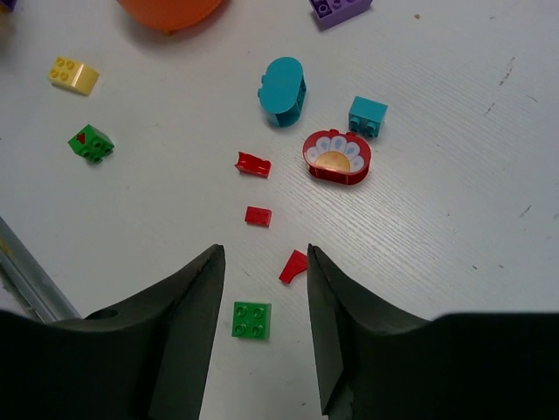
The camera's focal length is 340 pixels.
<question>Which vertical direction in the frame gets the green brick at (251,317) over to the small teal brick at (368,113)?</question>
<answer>up</answer>
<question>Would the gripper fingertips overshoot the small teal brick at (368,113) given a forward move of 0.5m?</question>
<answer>yes</answer>
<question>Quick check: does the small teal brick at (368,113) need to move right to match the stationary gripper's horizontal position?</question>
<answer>no</answer>
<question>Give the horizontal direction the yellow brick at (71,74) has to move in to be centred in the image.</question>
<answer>right</answer>
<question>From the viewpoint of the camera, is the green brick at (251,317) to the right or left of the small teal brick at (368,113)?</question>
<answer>left</answer>
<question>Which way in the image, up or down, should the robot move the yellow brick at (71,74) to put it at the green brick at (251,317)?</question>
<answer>down</answer>
